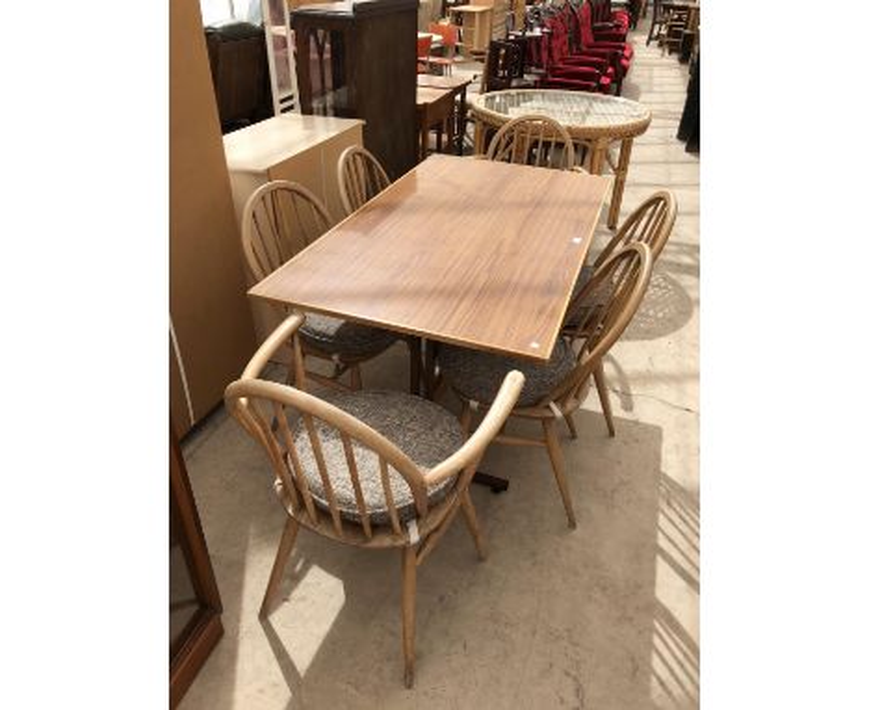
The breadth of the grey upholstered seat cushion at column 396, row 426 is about 0.40 metres.
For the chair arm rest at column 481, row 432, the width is 0.03 metres.
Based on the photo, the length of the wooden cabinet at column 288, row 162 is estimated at 0.85 metres.
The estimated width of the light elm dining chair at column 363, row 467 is 0.67 metres.
